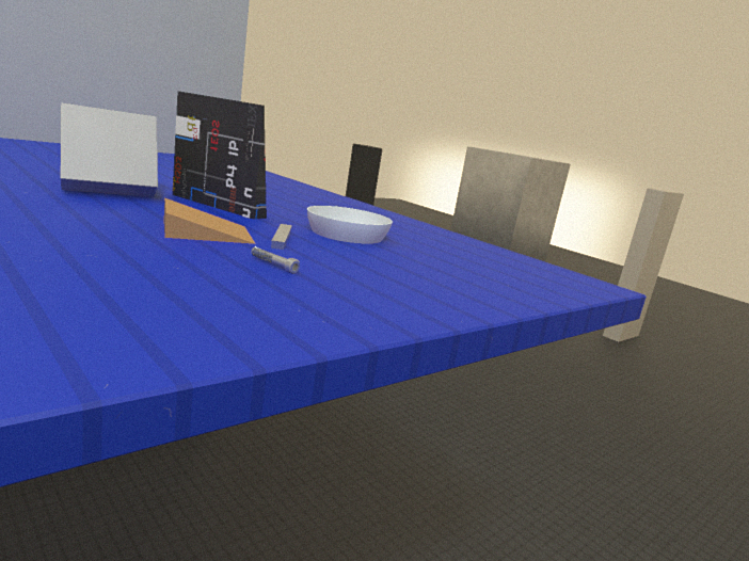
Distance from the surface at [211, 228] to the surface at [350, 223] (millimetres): 150
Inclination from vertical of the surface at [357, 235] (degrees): 23
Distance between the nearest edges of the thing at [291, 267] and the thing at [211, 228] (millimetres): 51
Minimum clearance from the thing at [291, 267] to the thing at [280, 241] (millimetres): 43
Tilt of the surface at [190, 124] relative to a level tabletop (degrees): 90
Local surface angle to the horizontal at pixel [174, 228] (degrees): 90
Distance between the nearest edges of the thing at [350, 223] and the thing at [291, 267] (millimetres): 132
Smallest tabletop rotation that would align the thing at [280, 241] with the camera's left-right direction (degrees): 86
